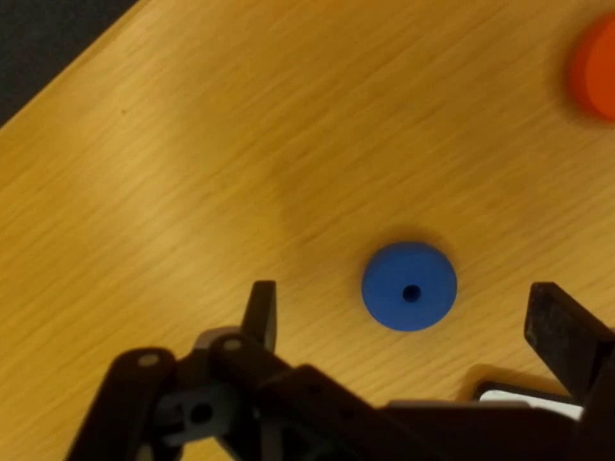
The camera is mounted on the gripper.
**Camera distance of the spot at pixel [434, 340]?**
208 millimeters.

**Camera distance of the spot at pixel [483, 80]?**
168 millimeters.

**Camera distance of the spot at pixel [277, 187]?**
183 millimeters.

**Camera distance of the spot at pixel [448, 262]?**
188 millimeters.

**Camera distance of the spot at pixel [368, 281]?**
188 millimeters.

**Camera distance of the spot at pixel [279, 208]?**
186 millimeters.

